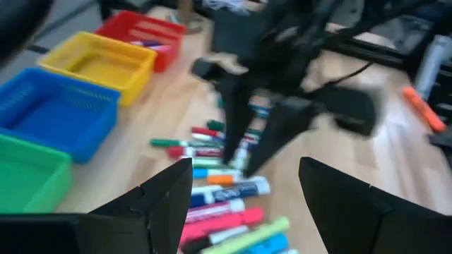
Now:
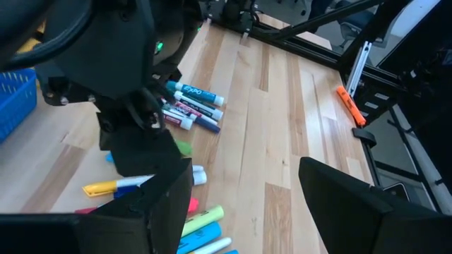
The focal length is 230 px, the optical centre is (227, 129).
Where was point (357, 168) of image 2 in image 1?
[436, 179]
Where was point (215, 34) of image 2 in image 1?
hidden
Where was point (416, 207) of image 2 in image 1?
on the gripper
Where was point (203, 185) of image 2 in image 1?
[266, 196]
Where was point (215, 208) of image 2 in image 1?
[280, 219]
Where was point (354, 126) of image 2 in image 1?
[430, 133]
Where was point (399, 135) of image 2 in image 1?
out of view
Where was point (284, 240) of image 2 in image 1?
out of view
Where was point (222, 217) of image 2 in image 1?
[287, 229]
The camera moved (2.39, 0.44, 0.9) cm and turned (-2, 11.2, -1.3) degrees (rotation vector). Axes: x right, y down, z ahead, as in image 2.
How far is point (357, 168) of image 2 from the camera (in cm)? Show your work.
In image 1: (436, 179)
Lens distortion: small
Corrected for the turn = (436, 179) rotated by (2, -11.2, 1.3) degrees = (364, 168)
Parallax in x = 364 - 357 = 7 px, too small to triangulate
Depth ≈ 46.0 cm
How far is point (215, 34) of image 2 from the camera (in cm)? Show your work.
In image 1: hidden, so can't triangulate
Depth ≈ 60.2 cm
